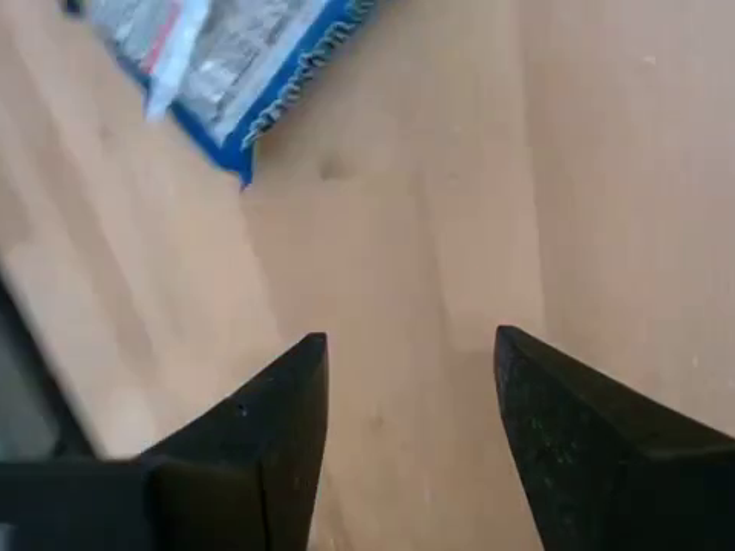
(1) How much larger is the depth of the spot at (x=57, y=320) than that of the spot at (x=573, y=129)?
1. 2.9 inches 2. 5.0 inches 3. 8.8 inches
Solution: 2.
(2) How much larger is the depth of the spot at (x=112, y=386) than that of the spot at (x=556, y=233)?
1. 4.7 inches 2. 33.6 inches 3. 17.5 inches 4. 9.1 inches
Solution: 1.
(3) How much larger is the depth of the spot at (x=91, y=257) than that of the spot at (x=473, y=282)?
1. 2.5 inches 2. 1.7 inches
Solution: 1.
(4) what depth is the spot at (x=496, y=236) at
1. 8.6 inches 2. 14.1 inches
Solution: 1.
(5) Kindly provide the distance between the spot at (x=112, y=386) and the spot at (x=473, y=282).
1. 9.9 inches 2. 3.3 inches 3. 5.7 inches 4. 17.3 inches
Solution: 1.
